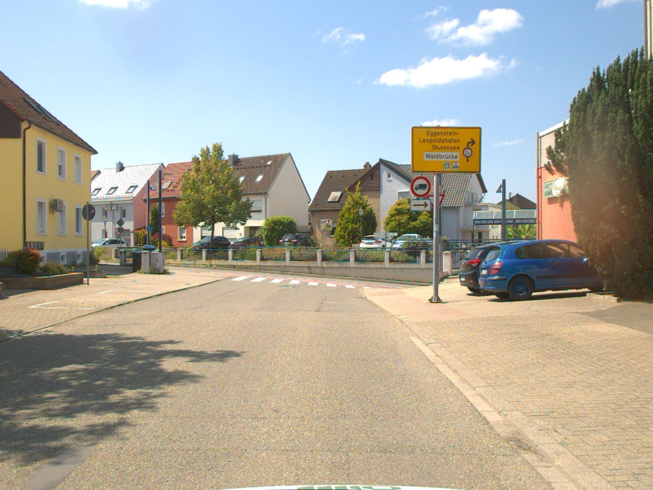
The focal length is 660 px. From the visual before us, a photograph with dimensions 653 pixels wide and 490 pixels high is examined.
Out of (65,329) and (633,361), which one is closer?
(633,361)

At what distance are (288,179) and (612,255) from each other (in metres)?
66.4

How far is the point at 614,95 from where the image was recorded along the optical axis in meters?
14.5

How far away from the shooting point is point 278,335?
10.8 metres

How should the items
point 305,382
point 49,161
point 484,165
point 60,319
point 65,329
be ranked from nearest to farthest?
point 305,382
point 65,329
point 60,319
point 484,165
point 49,161

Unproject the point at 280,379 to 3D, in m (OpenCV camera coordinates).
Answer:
(-0.52, 1.43, 7.38)

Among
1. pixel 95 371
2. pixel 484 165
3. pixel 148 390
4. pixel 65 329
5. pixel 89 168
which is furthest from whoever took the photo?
pixel 89 168

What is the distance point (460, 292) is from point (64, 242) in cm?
2547

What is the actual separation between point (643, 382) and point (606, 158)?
798 centimetres

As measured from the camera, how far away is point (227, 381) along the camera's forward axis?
7262 mm

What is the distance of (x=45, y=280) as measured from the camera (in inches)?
856

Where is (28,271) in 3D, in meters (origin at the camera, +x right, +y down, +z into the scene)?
(-10.12, 0.85, 22.23)

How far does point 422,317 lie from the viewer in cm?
1372

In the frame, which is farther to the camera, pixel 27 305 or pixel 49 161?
pixel 49 161

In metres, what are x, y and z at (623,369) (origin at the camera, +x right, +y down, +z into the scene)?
(3.41, 1.36, 7.66)

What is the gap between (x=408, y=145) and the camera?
18.7 meters

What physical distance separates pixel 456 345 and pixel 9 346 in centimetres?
700

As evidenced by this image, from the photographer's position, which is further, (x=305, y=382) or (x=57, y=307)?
(x=57, y=307)

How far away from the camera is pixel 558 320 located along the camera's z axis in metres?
12.1

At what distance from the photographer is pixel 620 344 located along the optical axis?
30.8ft

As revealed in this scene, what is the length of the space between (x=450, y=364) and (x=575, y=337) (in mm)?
2697

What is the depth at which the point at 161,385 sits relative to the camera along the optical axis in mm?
6954

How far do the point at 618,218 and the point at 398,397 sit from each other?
32.1 feet
